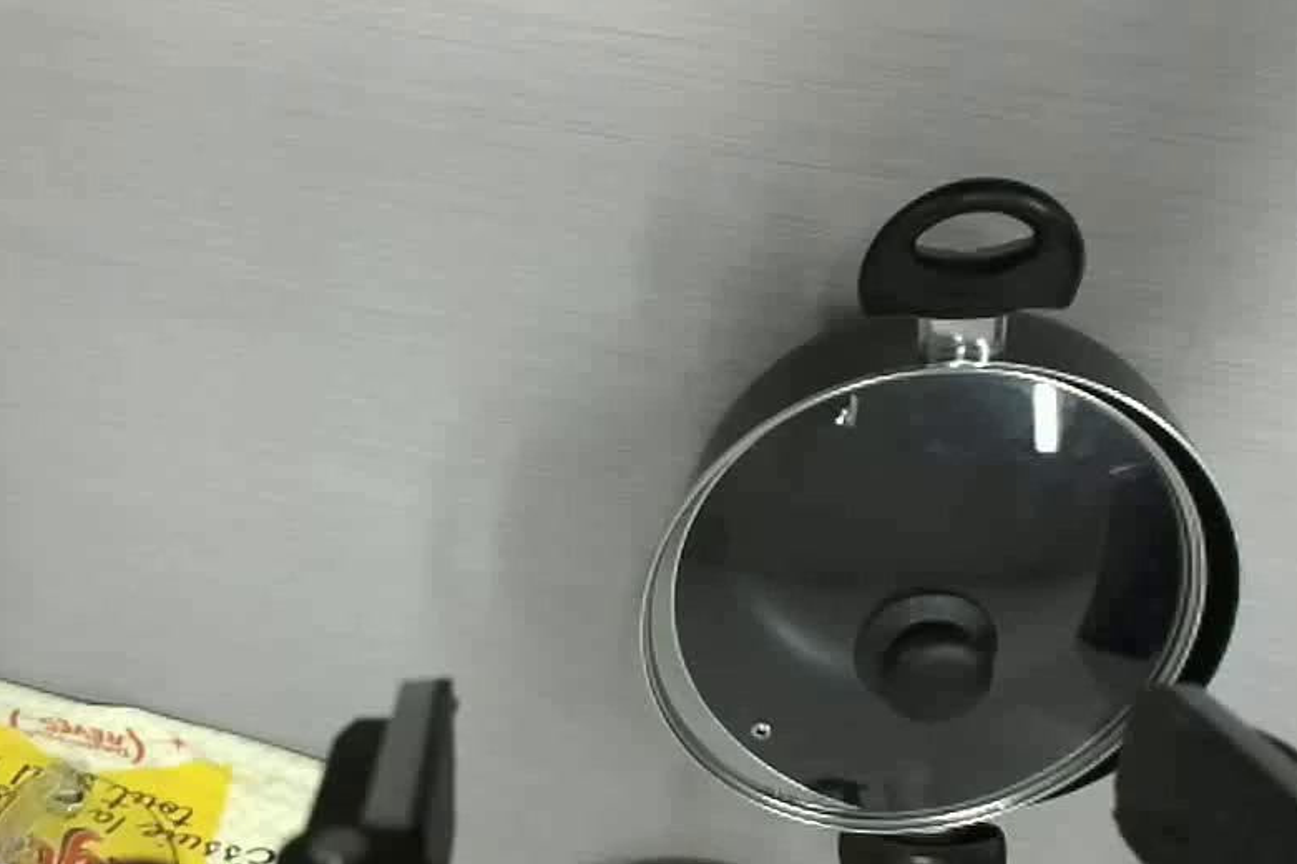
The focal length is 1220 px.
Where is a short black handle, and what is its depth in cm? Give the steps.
Position in the image: (967, 288)
Edges: (867, 249), (1085, 249)
Apparent span = 1085 − 867 = 218 px
Actual span ≈ 8.0 cm
Distance from the camera = focal length × actual span / apparent span = 1220 × 8.0 / 218 = 44.8 cm
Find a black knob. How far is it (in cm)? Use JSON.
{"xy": [937, 660], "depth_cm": 51.2}
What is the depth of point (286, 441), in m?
0.70
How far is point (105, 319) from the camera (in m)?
0.69
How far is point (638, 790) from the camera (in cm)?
79.5
